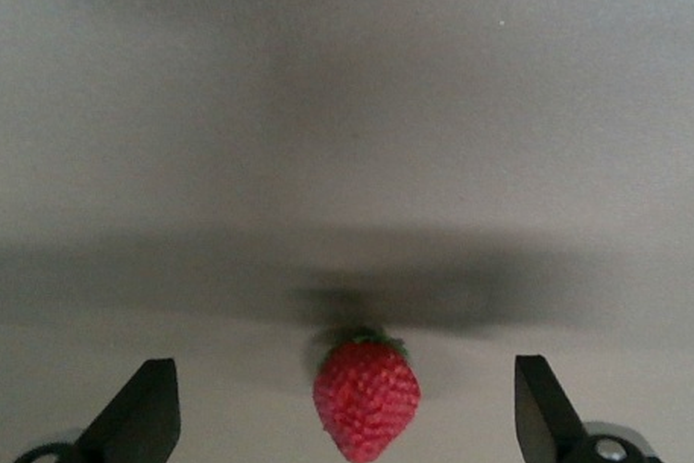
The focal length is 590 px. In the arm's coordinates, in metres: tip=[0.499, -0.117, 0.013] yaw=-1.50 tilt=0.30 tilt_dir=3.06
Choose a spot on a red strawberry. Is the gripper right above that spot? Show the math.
Red strawberry: pixel (368, 389)
Going straight down, the gripper lands at: (349, 357)
Offset right in the image ≈ 0.006 m
Offset up in the image ≈ -0.005 m
Image right, in the arm's axes = (cos(yaw), sin(yaw)) = (cos(-1.50), sin(-1.50)) = (0.071, -0.997)
Image up, in the arm's axes = (-sin(yaw), cos(yaw)) = (0.997, 0.071)
Move = offset right * image right + offset up * image up = 0.006 * (0.071, -0.997) + (-0.005) * (0.997, 0.071) = (-0.005, -0.006) m
Goal = tip + move = (0.499, -0.117) + (-0.005, -0.006) = (0.494, -0.123) m
Length of the move = sqrt((-0.005)^2 + (-0.006)^2) = 0.008 m
Lined up (within 0.02 m)? 0.008 < 0.02, so yes
